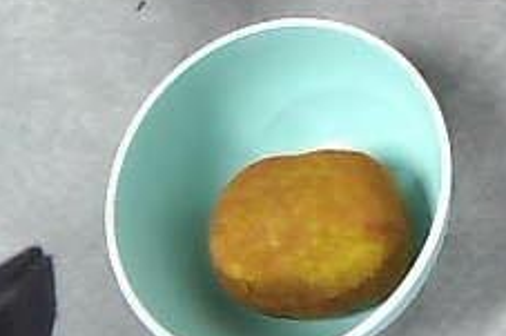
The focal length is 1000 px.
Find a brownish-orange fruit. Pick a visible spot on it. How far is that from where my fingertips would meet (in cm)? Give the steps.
Where the fingertips would meet: at (378, 277), depth ~ 12.3 cm
Brownish-orange fruit: at (310, 234), depth ~ 33.0 cm
Forward = object depth - fingertip depth = 33.0 - 12.3 = 20.7 cm
Right of the fingertips ~ -2.0 cm
Down from the fingertips ~ 3.6 cm
Straight-line distance = sqrt(forward**2 + right**2 + down**2) = sqrt(20.7**2 + (-2.0)**2 + 3.6**2) = 21.1 cm
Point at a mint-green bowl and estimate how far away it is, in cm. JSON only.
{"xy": [286, 85], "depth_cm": 37.9}
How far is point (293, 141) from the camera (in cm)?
38.9
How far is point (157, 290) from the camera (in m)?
0.339
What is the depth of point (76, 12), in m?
0.457
